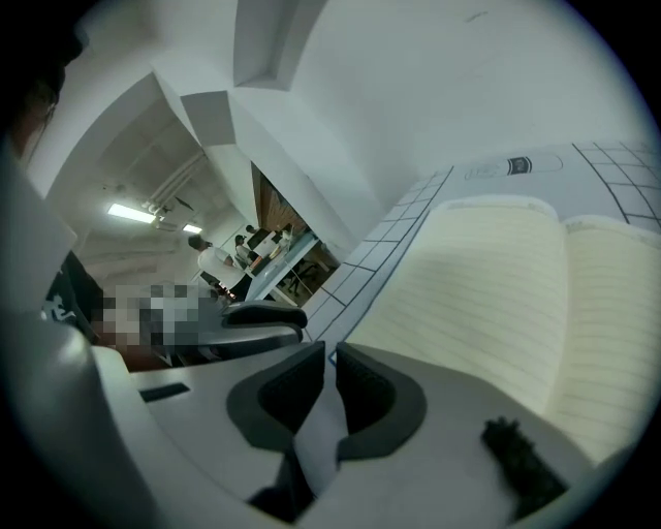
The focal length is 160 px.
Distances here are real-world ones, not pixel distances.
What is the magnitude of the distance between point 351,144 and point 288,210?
3.799 feet

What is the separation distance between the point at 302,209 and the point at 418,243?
675 millimetres

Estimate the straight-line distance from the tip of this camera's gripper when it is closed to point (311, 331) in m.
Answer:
0.136

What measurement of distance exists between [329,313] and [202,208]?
520.1 cm

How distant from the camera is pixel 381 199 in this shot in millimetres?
605

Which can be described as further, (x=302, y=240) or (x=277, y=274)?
(x=302, y=240)

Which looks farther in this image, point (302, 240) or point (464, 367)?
point (302, 240)

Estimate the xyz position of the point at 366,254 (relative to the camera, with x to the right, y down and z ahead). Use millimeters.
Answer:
(64, -19, 294)

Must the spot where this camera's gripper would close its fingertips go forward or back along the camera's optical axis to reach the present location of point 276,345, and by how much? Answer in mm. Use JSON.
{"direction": "forward", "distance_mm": 21}

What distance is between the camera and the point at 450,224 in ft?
0.630

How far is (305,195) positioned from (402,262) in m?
0.554

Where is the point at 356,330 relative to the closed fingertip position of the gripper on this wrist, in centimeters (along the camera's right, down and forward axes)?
(3.6, 2.5, 7.0)

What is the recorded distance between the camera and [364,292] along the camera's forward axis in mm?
219

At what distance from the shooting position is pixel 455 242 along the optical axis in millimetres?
166

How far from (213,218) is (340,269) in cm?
531.1

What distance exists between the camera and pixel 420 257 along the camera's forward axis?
7.54 inches

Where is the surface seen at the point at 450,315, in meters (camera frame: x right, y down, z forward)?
(0.105, 0.046, 0.116)

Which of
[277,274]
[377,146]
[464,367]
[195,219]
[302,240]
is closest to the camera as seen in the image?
[464,367]

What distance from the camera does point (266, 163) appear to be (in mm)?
620

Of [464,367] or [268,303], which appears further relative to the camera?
[268,303]

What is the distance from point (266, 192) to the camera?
5.163 feet

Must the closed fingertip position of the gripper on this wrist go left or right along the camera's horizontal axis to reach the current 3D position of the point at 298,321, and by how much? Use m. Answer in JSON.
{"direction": "left", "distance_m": 0.033}

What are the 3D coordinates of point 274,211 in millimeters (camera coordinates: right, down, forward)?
(-785, -714, 1959)

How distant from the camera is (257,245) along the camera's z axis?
1.795m

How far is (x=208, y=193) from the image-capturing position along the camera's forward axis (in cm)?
316.4

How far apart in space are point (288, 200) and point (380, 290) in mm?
776

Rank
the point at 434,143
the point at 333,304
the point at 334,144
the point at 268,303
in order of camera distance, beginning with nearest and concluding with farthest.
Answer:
1. the point at 268,303
2. the point at 333,304
3. the point at 434,143
4. the point at 334,144
